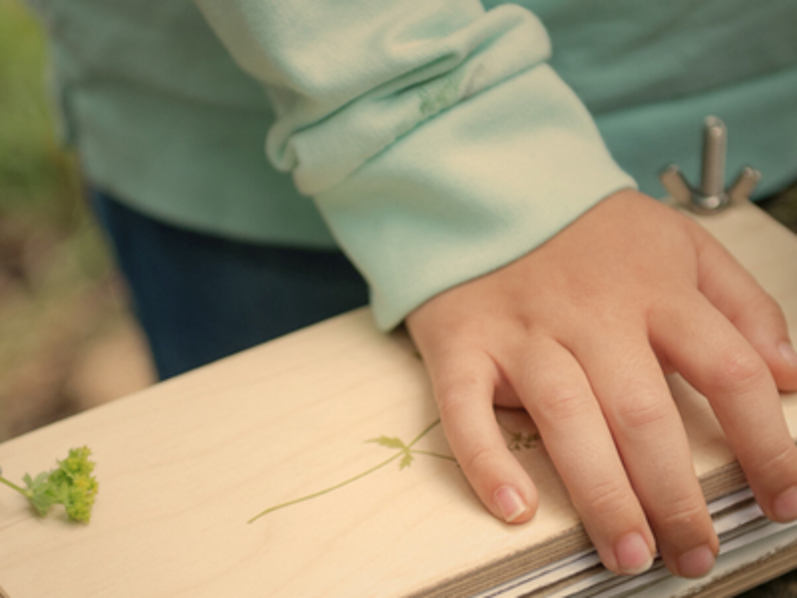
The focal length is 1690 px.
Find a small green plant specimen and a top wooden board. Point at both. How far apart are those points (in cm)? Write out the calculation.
Small green plant specimen: at (393, 457), depth ≈ 52.3 cm
Top wooden board: at (339, 533), depth ≈ 49.6 cm
Gap across the image ≈ 2.7 cm
Depth gap = 52.3 - 49.6 = 2.7 cm
Distance = sqrt(gap across the image^2 + depth gap^2) = sqrt(2.7^2 + 2.7^2) = 3.8 cm
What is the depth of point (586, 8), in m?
0.61
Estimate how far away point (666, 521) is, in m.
0.50
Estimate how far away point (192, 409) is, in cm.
54.4
